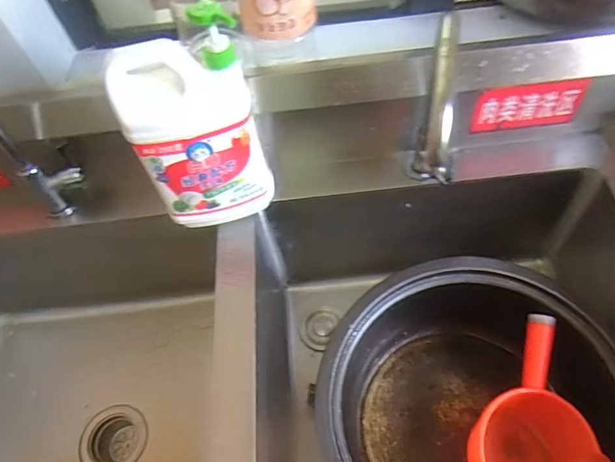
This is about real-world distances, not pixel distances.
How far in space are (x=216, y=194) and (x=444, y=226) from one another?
1.695ft

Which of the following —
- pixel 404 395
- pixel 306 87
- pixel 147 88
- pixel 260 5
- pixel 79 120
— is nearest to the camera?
pixel 147 88

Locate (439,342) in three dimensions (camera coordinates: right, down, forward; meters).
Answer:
(0.225, 0.189, 0.763)

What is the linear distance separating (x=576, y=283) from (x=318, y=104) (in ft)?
1.691

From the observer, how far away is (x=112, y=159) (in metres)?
0.799

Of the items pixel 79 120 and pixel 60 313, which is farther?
pixel 60 313

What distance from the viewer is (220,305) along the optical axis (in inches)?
23.86

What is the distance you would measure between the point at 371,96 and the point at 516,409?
47.4cm

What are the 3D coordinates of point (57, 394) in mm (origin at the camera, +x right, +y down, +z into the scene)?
(-442, 295, 845)

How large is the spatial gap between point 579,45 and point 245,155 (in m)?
0.438

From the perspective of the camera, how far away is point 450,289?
790 mm

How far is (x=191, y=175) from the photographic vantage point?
585mm

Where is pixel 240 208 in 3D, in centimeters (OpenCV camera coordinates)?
(-8.8, -2.8, 65.3)

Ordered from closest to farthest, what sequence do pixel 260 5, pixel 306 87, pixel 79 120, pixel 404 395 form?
1. pixel 260 5
2. pixel 306 87
3. pixel 404 395
4. pixel 79 120

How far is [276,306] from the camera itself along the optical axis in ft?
2.680

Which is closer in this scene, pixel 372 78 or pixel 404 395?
pixel 372 78

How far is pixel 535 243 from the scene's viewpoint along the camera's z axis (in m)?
0.854

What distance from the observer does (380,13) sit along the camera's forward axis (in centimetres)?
70.1

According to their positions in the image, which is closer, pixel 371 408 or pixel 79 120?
pixel 371 408

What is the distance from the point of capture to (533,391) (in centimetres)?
61.5

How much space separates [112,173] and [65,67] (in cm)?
16.8

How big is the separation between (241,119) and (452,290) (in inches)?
18.10

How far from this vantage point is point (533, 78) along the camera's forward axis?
616 mm
